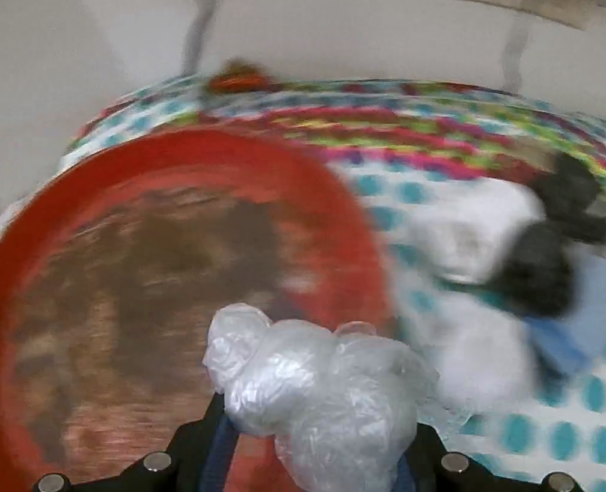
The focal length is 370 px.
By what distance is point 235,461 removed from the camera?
6.67 inches

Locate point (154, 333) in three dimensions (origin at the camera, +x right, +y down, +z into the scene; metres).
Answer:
(-0.097, 0.055, 0.222)

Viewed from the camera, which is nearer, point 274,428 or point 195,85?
point 274,428

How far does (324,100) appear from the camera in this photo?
37.4 centimetres

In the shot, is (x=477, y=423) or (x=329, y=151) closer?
(x=477, y=423)

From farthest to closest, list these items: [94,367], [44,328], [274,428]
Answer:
[44,328] → [94,367] → [274,428]

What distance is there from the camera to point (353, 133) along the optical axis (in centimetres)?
33.4

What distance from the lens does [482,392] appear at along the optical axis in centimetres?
14.5

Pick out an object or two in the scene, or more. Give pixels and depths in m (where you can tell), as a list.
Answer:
- crumpled clear plastic bag [317, 389]
- round red tray [12, 262]: 0.256 m

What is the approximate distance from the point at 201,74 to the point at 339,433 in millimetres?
437

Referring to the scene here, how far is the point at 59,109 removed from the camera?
43.7cm

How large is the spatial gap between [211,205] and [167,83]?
8.43 inches

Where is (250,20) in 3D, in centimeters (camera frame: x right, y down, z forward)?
(-5.7, -25.1, 35.1)

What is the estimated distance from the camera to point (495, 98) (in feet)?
1.21

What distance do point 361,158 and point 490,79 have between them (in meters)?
0.22

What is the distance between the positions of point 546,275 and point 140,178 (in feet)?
1.08

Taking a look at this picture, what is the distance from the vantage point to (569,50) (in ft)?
1.00

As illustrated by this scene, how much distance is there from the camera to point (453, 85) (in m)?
0.38
